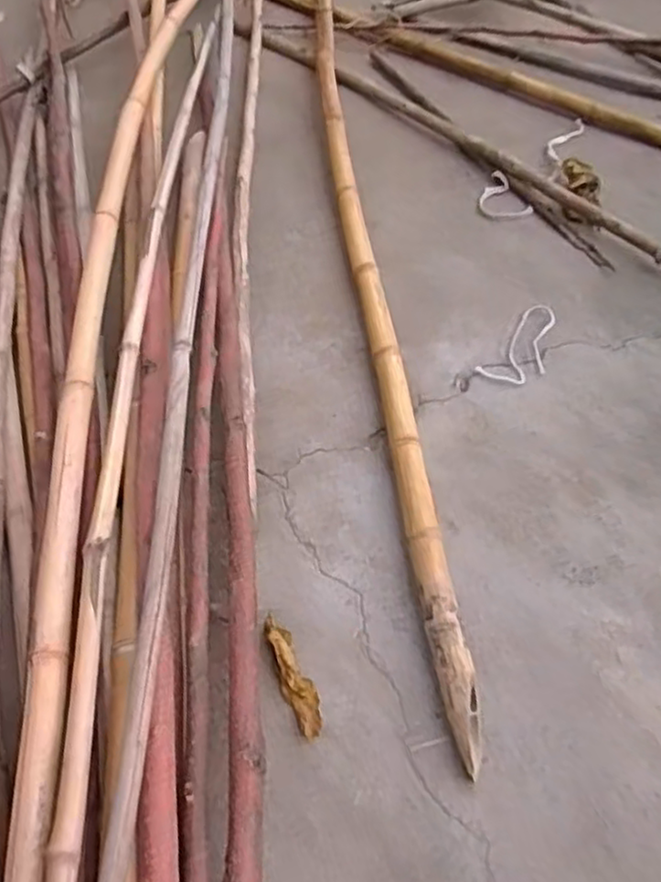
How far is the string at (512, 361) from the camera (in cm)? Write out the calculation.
Edges: (551, 307), (487, 380)
Actual size: about 10.7 cm
Apparent size = sqrt((551 - 487)^2 + (380 - 307)^2) = 97 px
Focal length: about 700 px
Depth = focal length * actual size / apparent size = 700 * 10.7 / 97 = 77.2 cm
